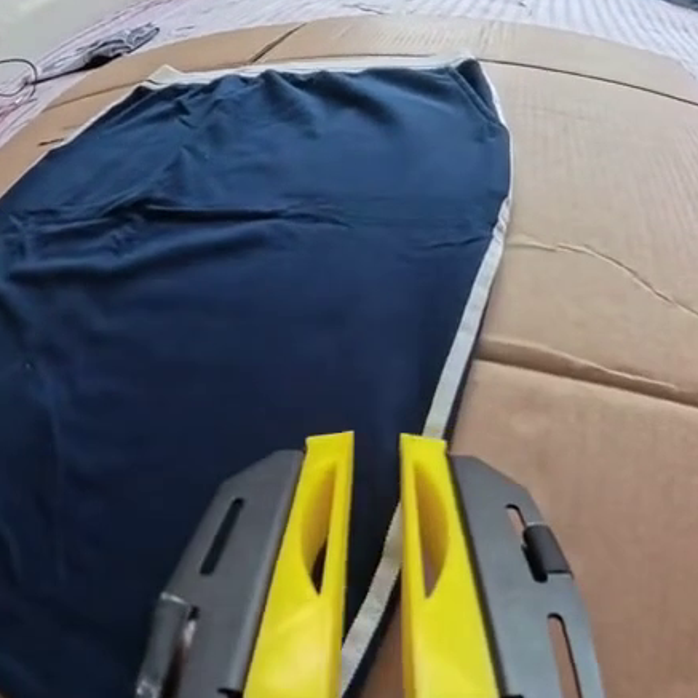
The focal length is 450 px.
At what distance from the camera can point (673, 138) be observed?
496 millimetres

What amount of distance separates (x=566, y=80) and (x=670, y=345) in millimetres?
556

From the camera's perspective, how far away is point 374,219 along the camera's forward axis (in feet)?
1.29

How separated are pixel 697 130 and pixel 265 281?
0.67 m

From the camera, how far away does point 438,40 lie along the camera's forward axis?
77.0cm

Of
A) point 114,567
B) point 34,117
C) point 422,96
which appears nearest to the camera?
point 114,567

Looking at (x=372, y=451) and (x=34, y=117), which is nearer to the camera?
(x=372, y=451)

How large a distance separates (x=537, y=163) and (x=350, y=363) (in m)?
0.33

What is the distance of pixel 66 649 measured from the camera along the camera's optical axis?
20.9 cm

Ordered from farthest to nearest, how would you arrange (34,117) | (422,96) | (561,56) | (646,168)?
1. (34,117)
2. (561,56)
3. (422,96)
4. (646,168)

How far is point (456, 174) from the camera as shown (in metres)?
0.42

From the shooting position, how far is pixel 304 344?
0.32m

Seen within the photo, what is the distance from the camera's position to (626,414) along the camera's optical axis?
10.18 inches

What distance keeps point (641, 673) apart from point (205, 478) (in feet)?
0.93

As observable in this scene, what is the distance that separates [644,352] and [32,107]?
1601 mm

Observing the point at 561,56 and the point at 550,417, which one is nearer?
the point at 550,417

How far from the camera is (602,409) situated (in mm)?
263

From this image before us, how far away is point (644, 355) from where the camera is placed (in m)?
0.28

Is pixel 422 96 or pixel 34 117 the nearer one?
pixel 422 96

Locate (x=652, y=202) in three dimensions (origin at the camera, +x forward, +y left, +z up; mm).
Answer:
(399, -309, 168)

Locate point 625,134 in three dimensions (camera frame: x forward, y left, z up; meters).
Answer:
(0.496, -0.349, 0.296)

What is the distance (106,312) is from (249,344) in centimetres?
15.7

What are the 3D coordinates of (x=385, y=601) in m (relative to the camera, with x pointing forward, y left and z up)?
(0.201, -0.018, -0.126)
